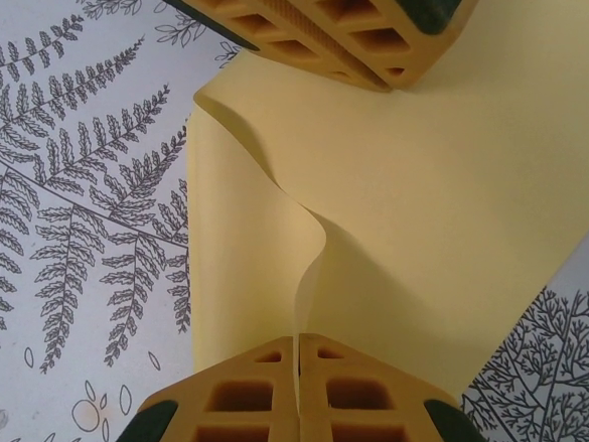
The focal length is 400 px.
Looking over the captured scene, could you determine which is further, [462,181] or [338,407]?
[462,181]

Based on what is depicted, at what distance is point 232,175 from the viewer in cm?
10.1

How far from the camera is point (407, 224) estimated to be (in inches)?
3.75

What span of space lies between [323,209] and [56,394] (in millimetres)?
84

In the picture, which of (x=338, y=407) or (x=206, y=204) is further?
(x=206, y=204)

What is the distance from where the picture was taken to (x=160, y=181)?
0.109 m

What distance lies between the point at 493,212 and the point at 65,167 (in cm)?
11.5

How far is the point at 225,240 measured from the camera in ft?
0.322

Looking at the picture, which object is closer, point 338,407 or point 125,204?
point 338,407

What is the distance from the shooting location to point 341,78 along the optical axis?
0.098 meters

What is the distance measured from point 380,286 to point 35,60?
0.122 meters

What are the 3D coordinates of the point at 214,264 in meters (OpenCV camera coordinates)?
(-0.020, 0.011, 0.098)

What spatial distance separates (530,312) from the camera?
0.304ft

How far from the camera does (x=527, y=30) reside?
3.81 inches

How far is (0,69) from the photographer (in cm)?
12.1

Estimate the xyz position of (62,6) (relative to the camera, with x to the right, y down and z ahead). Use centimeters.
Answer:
(-7.2, -6.7, 12.2)

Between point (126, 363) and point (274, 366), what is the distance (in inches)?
1.91

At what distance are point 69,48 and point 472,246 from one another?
0.419ft

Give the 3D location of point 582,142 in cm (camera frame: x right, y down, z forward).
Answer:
(6.9, -1.9, 9.3)

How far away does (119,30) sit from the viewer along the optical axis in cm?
11.8

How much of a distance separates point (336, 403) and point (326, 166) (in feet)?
0.178
